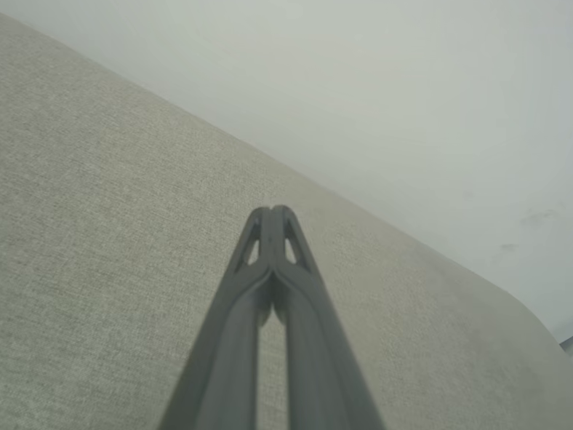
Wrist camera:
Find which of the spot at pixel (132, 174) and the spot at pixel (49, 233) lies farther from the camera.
Measured from the camera, the farther of the spot at pixel (132, 174) and the spot at pixel (49, 233) is the spot at pixel (132, 174).

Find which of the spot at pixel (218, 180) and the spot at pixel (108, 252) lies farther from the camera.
Measured from the camera, the farther of the spot at pixel (218, 180) and the spot at pixel (108, 252) is the spot at pixel (218, 180).

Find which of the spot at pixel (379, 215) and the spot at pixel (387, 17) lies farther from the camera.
Measured from the camera, the farther of the spot at pixel (379, 215) and the spot at pixel (387, 17) is the spot at pixel (379, 215).

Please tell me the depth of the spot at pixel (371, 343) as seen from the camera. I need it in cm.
The camera sees the spot at pixel (371, 343) at a depth of 29.3 cm.

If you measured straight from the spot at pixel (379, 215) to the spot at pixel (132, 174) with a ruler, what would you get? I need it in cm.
The spot at pixel (379, 215) and the spot at pixel (132, 174) sit about 59.6 cm from each other.

